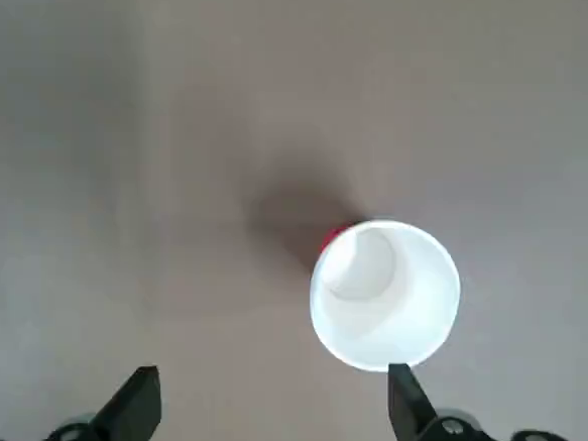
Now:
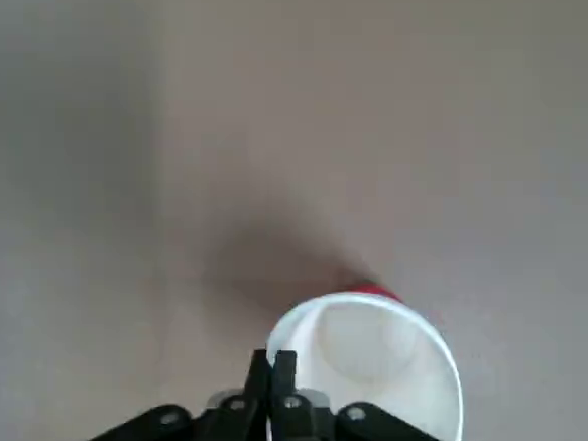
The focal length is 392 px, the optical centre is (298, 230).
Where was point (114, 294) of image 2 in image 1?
[145, 227]
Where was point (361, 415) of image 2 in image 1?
on the gripper
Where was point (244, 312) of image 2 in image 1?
[252, 239]
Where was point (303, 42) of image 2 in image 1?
[295, 6]
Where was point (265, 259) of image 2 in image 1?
[268, 195]
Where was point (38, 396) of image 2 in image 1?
[90, 310]
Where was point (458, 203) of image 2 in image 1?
[431, 143]
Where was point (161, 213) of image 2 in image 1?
[181, 158]
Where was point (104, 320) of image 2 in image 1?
[138, 248]
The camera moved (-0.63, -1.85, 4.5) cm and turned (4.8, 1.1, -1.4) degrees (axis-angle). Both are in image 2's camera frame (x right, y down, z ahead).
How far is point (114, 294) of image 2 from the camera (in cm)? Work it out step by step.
In image 1: (145, 227)
Lens distortion: small
Without the rotation = (145, 227) rotated by (-4.8, -1.1, 1.4) degrees = (136, 256)
Shift in y = 256 - 294 = -38 px
Pixels from centre = 256 - 230 = 26 px
Depth = (focal length * move down - pixels from centre * move ahead) / shift = (392 * (-1.85) - 26 * 4.5) / (-38) = (-725.2 - 117) / (-38) = -842.2 / (-38) = 22.2 cm
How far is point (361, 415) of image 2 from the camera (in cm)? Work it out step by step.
In image 1: it moves with the camera, so can't triangulate
Depth by eye ≈ 10.1 cm
